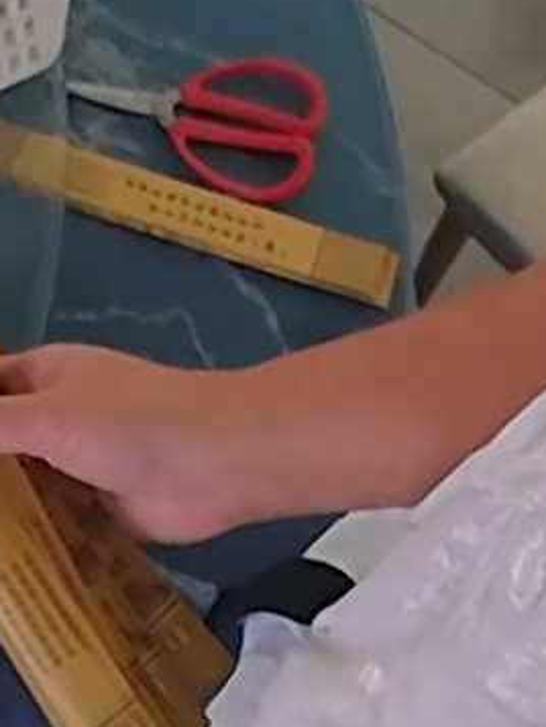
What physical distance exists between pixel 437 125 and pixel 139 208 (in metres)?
1.018

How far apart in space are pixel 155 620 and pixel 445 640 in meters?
0.178

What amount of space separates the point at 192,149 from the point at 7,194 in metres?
0.115

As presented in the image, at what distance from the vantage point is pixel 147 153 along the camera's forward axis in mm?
727

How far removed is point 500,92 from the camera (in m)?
1.651

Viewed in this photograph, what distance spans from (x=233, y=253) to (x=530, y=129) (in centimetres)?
49.3

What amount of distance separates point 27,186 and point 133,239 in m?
0.071

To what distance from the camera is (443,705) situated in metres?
0.288

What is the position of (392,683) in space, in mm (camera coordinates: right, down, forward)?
(28, 76, 311)

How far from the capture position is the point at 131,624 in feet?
1.485

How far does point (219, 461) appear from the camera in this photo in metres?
0.417

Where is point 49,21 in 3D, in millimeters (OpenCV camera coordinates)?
(-127, -194, 669)

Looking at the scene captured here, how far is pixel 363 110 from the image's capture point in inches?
29.89

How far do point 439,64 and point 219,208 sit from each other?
102.0 centimetres

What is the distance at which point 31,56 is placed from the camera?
67.3cm

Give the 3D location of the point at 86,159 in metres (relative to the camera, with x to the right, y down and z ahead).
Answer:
(-0.112, -0.123, 0.721)

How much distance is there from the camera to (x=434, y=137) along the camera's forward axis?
1.658 metres

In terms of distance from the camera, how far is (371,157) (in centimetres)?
75.4
